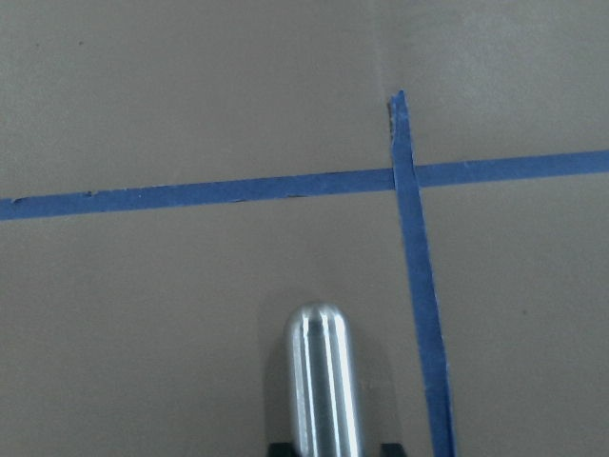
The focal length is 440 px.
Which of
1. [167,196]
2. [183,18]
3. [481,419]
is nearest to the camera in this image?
[481,419]

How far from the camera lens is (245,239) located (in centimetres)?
18.3

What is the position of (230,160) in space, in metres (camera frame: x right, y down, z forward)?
(-0.032, -0.031, 0.192)

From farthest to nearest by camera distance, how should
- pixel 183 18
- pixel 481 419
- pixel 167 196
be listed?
pixel 183 18 → pixel 167 196 → pixel 481 419

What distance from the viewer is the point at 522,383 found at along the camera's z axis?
16.6cm

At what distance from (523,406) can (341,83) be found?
15.2 cm

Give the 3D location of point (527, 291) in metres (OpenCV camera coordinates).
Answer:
(0.088, 0.024, 0.175)

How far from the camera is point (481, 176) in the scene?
0.616ft

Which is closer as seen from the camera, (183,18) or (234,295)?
(234,295)

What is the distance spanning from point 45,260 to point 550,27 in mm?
248

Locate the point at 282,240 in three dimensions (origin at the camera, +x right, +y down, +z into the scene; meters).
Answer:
(-0.009, 0.004, 0.182)

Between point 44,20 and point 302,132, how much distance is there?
0.462ft

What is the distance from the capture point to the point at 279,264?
0.590ft

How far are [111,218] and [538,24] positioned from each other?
21.3 centimetres

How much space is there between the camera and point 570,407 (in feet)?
0.534

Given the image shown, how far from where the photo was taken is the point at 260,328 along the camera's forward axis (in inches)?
6.82

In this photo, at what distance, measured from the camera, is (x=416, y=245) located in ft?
0.593

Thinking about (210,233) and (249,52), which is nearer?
(210,233)

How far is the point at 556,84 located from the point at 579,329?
0.355 feet

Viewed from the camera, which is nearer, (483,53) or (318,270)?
(318,270)

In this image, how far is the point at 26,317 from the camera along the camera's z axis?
177 mm

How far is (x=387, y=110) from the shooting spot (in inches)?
7.76

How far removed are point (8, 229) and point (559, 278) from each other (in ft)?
0.749
